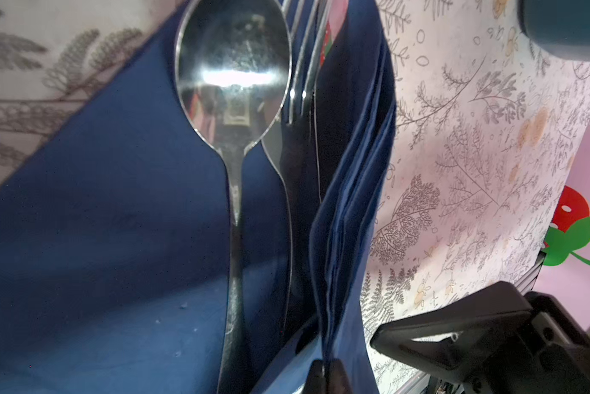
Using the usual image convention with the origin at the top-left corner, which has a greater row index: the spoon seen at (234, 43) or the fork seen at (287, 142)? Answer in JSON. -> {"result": "the fork"}
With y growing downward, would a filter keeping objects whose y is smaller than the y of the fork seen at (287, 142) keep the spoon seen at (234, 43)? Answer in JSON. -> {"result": "yes"}
